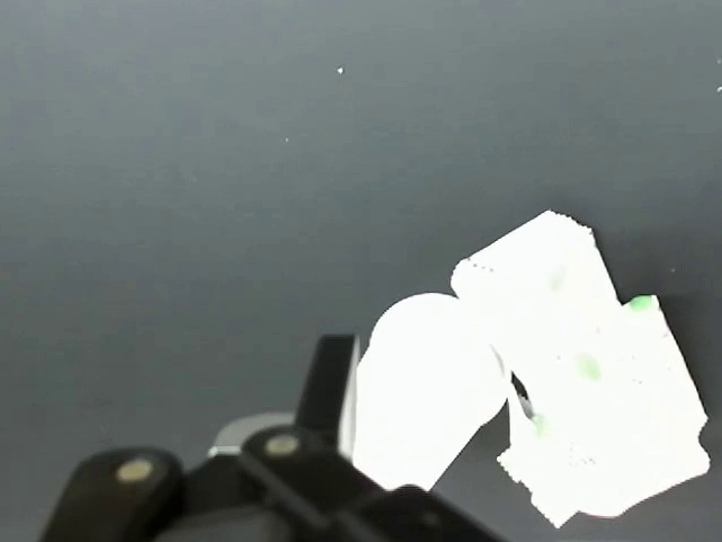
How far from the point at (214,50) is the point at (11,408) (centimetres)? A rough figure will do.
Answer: 34
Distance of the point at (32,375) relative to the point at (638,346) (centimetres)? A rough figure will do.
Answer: 44
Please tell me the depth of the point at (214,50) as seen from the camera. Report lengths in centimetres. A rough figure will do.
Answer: 49
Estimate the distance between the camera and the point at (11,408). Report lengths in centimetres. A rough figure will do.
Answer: 65
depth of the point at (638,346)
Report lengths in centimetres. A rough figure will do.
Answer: 42
